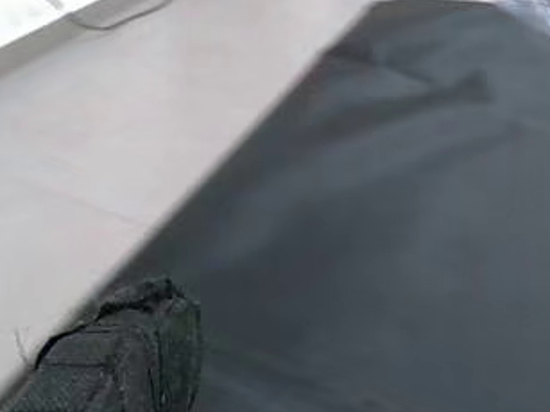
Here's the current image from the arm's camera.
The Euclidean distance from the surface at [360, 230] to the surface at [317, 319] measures 45 millimetres.
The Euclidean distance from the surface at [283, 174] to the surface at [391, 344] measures 85 millimetres.
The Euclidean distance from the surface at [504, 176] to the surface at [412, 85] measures 75 millimetres.
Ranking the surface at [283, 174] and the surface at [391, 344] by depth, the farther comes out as the surface at [283, 174].
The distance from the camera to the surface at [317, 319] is 210 millimetres.
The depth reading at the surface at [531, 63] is 368 millimetres.
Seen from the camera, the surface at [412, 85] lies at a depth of 334 millimetres.
